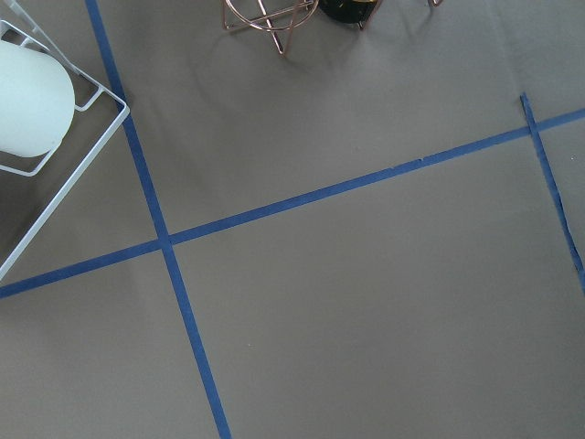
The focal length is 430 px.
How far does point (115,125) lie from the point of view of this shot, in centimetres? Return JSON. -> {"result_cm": 39.1}
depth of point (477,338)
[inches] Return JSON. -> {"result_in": 17.1}
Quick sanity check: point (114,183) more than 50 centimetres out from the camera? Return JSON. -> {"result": false}
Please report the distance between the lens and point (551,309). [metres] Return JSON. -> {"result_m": 0.447}
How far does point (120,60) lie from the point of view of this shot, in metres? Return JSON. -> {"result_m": 0.401}
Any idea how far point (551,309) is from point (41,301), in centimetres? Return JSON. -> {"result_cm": 50.2}
